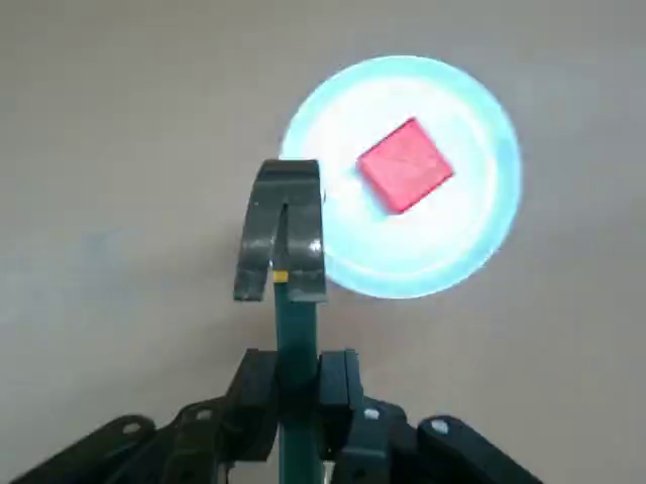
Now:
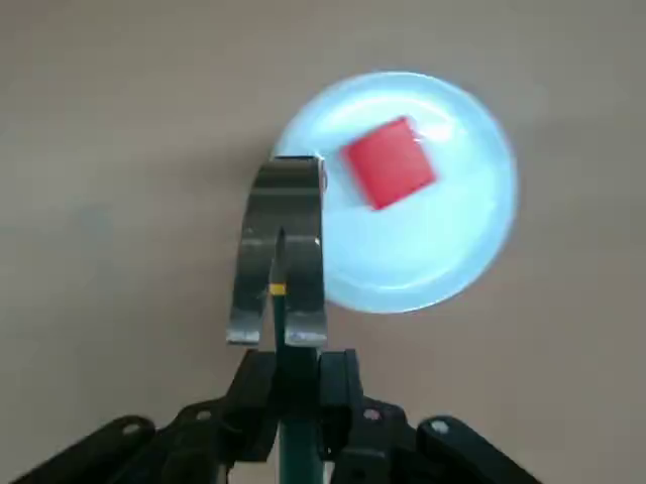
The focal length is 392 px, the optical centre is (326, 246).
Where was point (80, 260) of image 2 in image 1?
[84, 293]
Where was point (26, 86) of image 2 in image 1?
[30, 123]
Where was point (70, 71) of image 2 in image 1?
[72, 104]
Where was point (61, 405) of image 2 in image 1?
hidden
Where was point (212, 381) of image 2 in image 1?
hidden
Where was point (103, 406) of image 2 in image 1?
hidden
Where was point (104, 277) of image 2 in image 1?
[110, 308]
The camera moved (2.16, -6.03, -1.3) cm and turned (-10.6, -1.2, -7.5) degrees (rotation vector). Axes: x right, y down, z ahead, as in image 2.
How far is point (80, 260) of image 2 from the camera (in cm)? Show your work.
Same point in image 1: (84, 293)
Lens distortion: small
With the camera's turn undone = (84, 293) rotated by (10.6, 1.2, 7.5) degrees = (95, 189)
Shift in y = 189 - 260 = -71 px
Pixels from centre = 189 - 246 = -57 px
Depth = (focal length * move down - pixels from centre * move ahead) / shift = (392 * (-6.03) - (-57) * (-1.3)) / (-71) = (-2363.76 - 74.1) / (-71) = -2437.86 / (-71) = 34.3 cm
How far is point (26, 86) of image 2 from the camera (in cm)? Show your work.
Same point in image 1: (30, 123)
Lens distortion: small
With the camera's turn undone = (30, 123) rotated by (10.6, 1.2, 7.5) degrees = (42, -1)
Shift in y = -1 - 86 = -87 px
Pixels from centre = -1 - 246 = -247 px
Depth = (focal length * move down - pixels from centre * move ahead) / shift = (392 * (-6.03) - (-247) * (-1.3)) / (-87) = (-2363.76 - 321.1) / (-87) = -2684.86 / (-87) = 30.9 cm
